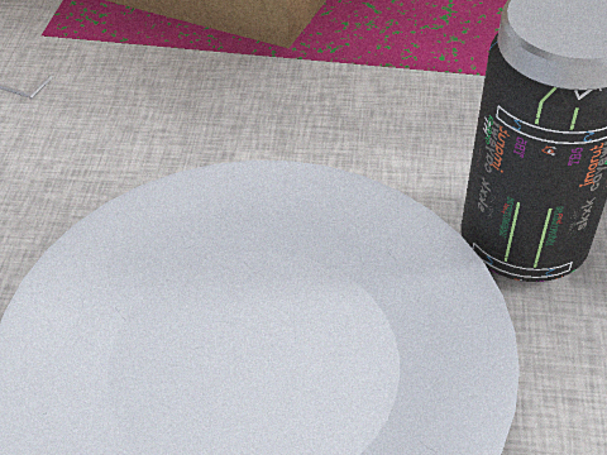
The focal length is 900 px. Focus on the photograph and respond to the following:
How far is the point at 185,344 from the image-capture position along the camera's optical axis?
0.418m

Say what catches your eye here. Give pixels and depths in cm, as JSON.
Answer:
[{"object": "jar", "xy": [553, 124], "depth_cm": 36.5}, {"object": "hex key", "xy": [5, 87], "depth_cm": 55.3}, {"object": "plate", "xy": [253, 369], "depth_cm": 40.8}]

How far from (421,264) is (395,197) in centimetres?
4.1

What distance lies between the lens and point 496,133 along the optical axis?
38.8 centimetres

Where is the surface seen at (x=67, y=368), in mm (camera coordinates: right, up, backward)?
(-106, -64, -403)

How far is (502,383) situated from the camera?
0.382 metres

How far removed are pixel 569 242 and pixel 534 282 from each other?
0.111 feet

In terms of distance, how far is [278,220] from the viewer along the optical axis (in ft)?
1.516

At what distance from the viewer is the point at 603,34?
0.355 meters

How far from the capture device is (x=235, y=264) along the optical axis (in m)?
0.450

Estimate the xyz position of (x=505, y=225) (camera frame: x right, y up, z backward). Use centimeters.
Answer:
(9.2, 0.1, -41.5)

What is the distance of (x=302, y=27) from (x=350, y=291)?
0.220 m

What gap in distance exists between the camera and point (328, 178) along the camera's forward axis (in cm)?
46.8

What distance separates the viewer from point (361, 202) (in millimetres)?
460

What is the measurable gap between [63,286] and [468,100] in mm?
259
